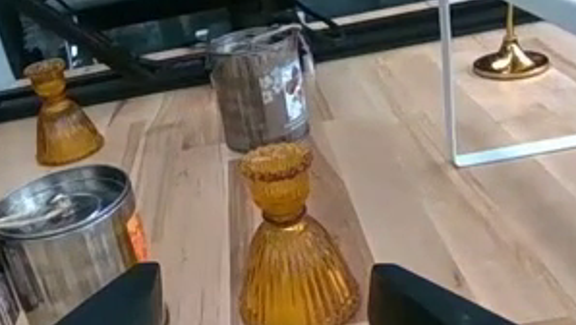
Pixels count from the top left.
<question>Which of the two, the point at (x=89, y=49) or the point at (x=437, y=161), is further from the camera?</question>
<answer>The point at (x=89, y=49)</answer>
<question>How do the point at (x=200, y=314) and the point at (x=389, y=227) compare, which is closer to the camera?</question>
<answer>The point at (x=200, y=314)</answer>
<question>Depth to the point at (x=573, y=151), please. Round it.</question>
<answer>19 inches</answer>
